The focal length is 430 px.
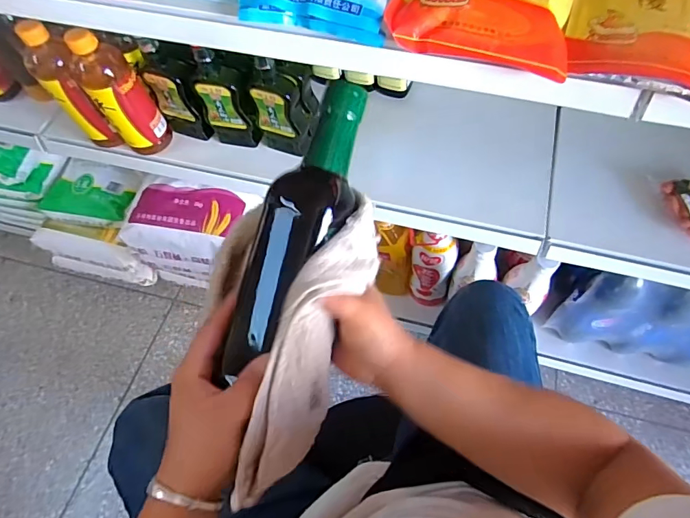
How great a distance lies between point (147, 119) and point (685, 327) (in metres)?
1.030

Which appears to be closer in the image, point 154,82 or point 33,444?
point 154,82

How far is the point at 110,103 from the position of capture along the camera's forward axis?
0.664 m

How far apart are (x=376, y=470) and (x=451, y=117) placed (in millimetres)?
661

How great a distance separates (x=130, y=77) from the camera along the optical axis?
0.674 m

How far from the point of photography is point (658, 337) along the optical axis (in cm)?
84.2

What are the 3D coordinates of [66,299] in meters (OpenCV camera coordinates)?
(-0.739, 0.103, 1.246)

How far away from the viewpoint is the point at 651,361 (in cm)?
94.0

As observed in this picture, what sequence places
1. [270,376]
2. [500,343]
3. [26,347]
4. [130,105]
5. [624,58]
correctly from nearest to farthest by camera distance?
1. [270,376]
2. [624,58]
3. [500,343]
4. [130,105]
5. [26,347]

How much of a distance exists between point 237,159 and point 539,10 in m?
0.572

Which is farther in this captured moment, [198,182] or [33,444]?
[33,444]

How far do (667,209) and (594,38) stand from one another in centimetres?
40.4

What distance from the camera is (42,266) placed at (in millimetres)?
1287

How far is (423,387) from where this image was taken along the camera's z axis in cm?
32.9

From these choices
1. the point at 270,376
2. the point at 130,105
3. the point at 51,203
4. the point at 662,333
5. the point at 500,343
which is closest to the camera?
the point at 270,376

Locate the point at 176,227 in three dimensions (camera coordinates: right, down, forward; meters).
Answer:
(-0.321, -0.065, 0.870)

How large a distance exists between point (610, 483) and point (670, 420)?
0.940m

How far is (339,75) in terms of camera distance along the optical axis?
79.8 cm

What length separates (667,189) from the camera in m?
0.643

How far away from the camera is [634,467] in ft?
1.002

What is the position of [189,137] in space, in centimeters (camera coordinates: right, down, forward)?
(-27.5, -21.9, 79.0)

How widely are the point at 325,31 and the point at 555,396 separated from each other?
15.81 inches

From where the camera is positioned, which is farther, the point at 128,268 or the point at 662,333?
the point at 128,268
